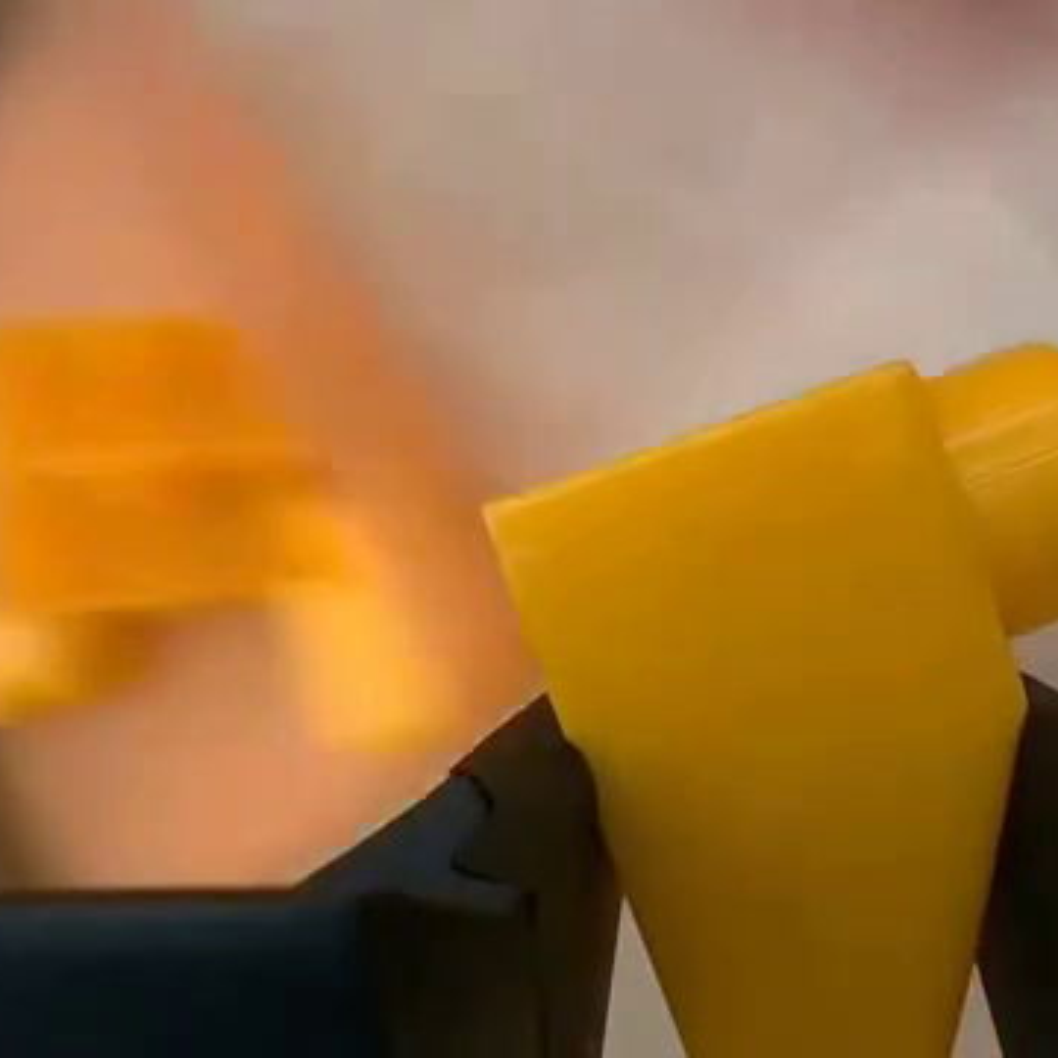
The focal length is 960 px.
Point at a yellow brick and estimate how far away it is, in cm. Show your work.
Location: (824, 630)
Edges: (789, 400), (978, 929)
Apparent size = sqrt((978 - 789)^2 + (929 - 400)^2) = 562 px
Actual size: about 4.8 cm
Distance = focal length * actual size / apparent size = 960 * 4.8 / 562 = 8.2 cm
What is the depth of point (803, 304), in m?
0.20
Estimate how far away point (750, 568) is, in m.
0.08
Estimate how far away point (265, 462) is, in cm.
20.3
